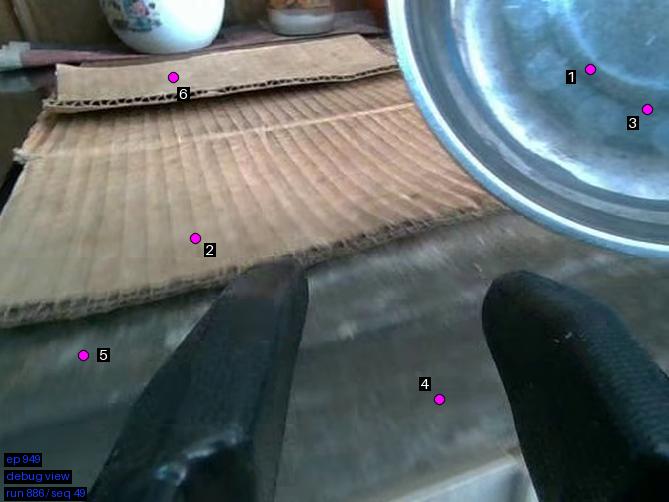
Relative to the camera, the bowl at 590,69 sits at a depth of 15 cm.
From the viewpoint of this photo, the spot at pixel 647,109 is 14 cm away.
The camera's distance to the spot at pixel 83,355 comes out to 14 cm.
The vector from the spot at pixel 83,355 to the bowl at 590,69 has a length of 16 cm.
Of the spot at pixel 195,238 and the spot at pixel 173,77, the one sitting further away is the spot at pixel 173,77.
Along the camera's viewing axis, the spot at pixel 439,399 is 17 cm out.
